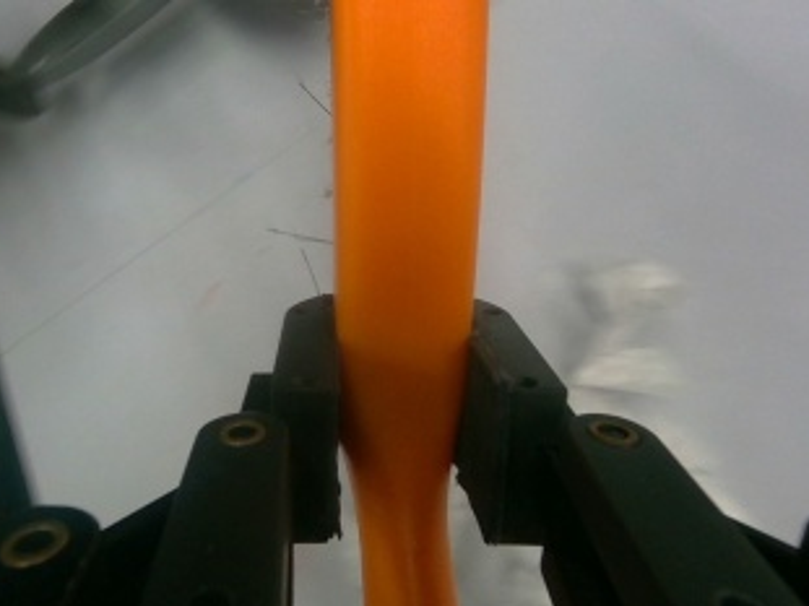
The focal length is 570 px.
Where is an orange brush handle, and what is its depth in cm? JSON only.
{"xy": [407, 42], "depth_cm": 7.8}
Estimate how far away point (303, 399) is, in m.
0.077
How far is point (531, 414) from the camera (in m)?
0.075
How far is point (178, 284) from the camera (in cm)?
26.0
